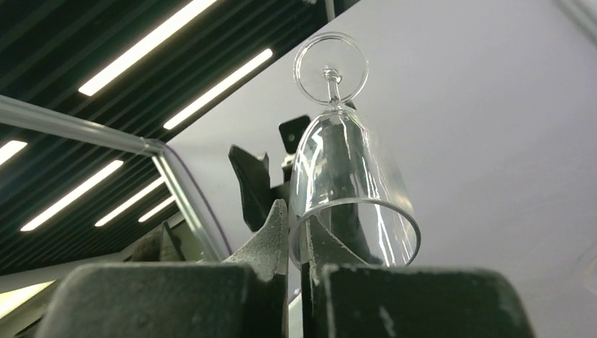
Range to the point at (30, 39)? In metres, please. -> The point at (30, 39) is at a depth of 1.511 m.
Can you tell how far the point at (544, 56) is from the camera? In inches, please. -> In camera coordinates, the point at (544, 56) has a depth of 27.8 in.
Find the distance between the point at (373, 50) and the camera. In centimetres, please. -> In camera coordinates, the point at (373, 50) has a depth of 78.4 cm.
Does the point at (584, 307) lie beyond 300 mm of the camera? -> yes
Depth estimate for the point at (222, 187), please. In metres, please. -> From where the picture was taken, the point at (222, 187) is about 0.825 m away.
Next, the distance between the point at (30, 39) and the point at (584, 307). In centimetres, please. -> The Euclidean distance from the point at (30, 39) to the point at (584, 307) measures 227.0 cm.
